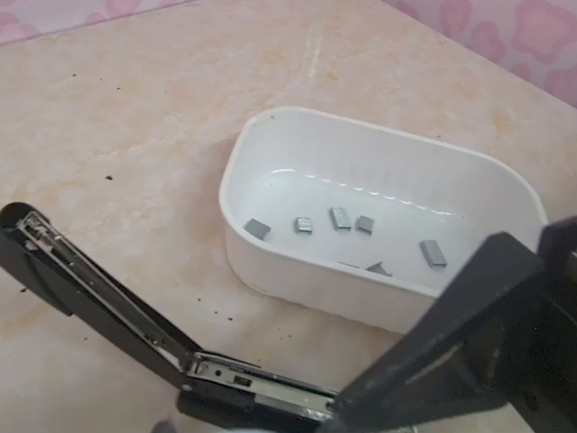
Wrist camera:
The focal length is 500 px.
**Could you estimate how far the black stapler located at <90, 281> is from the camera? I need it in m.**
0.281 m

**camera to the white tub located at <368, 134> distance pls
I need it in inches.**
17.8 in

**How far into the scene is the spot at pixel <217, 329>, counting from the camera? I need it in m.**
0.367 m

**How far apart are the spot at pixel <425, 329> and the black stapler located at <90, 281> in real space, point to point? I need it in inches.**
7.6 in

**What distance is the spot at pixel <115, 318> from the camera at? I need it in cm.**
28.6 cm

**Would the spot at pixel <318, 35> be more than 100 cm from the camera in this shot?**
No

